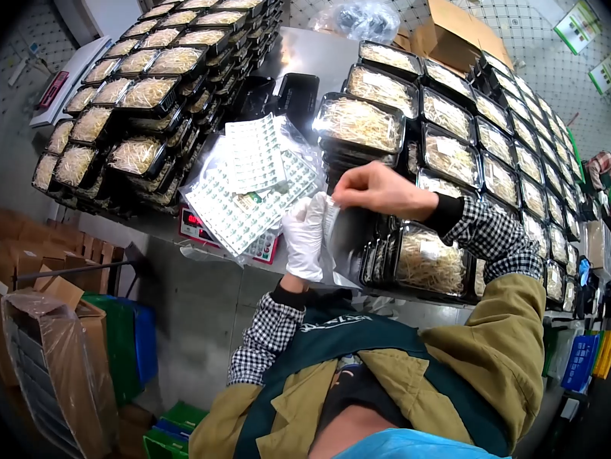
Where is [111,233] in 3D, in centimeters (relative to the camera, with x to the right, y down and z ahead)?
(-177.0, 2.9, 160.8)

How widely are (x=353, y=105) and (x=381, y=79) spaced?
0.447 feet

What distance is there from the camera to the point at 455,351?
0.668 ft

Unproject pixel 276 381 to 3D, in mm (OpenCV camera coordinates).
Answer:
(-40, 195, 258)

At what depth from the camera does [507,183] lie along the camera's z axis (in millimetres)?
452

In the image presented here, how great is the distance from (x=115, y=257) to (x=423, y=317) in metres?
2.288

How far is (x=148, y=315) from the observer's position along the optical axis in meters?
1.183

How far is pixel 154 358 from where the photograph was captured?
1200 mm

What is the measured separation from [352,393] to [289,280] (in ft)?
0.642

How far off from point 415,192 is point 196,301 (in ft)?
5.052

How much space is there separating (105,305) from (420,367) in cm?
130.0

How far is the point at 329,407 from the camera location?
0.181 m

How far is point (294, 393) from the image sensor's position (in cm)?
20.6

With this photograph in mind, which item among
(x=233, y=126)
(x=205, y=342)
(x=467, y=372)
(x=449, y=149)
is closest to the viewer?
(x=467, y=372)

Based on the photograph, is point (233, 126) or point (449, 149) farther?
point (233, 126)

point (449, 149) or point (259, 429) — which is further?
point (449, 149)

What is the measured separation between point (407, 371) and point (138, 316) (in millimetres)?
1470

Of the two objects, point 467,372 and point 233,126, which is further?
point 233,126

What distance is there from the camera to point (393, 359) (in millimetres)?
212

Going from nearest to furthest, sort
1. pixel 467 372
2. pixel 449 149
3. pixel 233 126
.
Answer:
pixel 467 372
pixel 449 149
pixel 233 126

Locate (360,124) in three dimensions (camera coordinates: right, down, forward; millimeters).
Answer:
(108, -211, 432)

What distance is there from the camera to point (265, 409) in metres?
0.207

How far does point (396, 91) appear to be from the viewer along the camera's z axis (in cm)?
46.6
